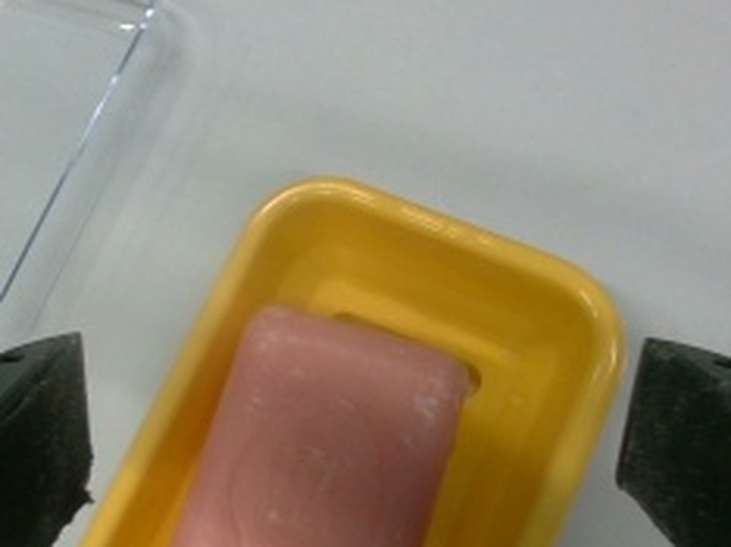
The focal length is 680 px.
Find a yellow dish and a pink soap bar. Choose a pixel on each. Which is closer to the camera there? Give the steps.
Yellow dish: pixel (545, 376), depth ~ 16.4 cm
Pink soap bar: pixel (313, 517), depth ~ 14.3 cm
Comparison: 14.3 < 16.4
Answer: pink soap bar
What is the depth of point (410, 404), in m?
0.14
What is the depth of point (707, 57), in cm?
19.9
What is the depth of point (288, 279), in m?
0.18
